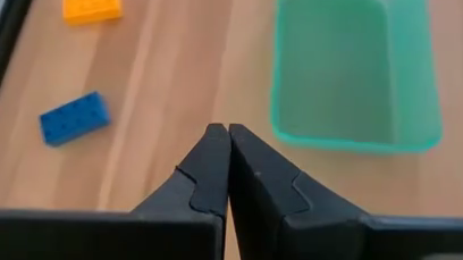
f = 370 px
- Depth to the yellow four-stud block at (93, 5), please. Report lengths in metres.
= 0.411
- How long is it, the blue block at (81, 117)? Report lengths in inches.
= 2.6
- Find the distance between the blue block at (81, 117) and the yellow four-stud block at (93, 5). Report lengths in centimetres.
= 13.0
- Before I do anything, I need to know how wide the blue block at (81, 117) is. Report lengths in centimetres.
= 3.6
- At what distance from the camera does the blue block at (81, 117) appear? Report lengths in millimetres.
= 363
